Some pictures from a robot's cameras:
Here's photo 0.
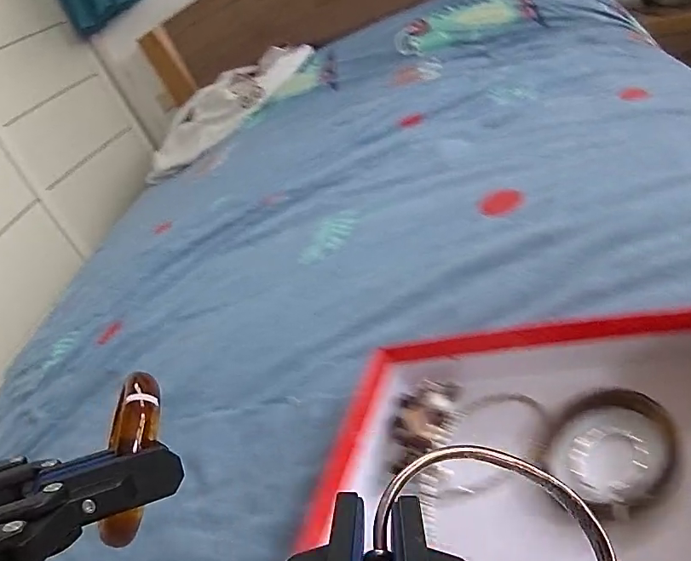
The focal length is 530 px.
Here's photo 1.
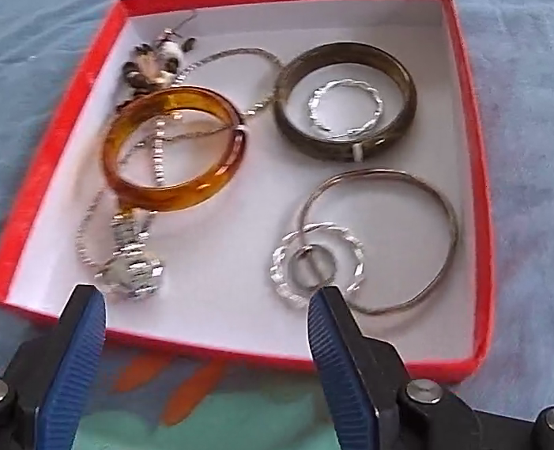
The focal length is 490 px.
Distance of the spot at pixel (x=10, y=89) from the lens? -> 29.9 centimetres.
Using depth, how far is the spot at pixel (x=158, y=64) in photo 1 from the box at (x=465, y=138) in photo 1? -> 17.9 centimetres.
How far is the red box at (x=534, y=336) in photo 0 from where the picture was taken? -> 28.5 centimetres.
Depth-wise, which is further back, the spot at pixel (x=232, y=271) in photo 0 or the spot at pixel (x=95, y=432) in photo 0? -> The spot at pixel (x=232, y=271) in photo 0.
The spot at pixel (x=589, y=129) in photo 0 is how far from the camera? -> 55.0 centimetres.
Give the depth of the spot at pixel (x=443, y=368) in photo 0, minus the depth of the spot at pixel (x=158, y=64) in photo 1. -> 4.9 centimetres.
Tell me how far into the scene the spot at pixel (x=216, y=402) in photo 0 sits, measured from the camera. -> 43.6 centimetres.
